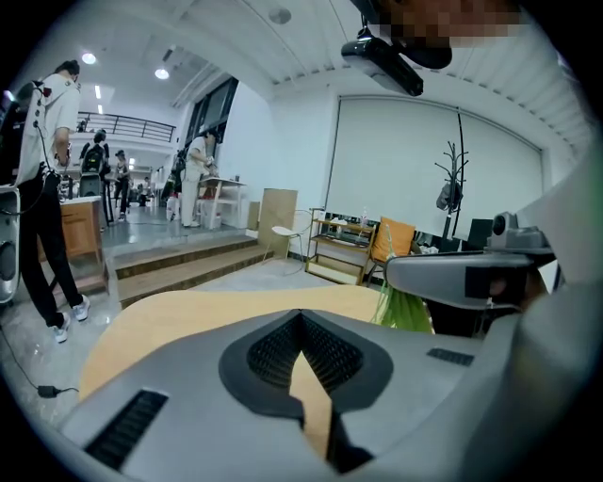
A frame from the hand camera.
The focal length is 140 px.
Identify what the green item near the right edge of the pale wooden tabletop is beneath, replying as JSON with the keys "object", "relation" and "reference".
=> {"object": "green item", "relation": "under", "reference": "grey robotic or gripper device"}
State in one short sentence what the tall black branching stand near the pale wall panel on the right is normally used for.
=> It is normally used for hanging coats, hats and bags.
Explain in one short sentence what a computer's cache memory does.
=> It keeps frequently used data close to the processor so it can be accessed faster.
i need the depth for the chair at (377, 249)
Answer in m.
=> Looks like 1.36 meters.
Range to point (252, 126) in m?
=> The depth is 2.15 meters.
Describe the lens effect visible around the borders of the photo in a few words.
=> Fisheye distortion with dark, rounded corners.
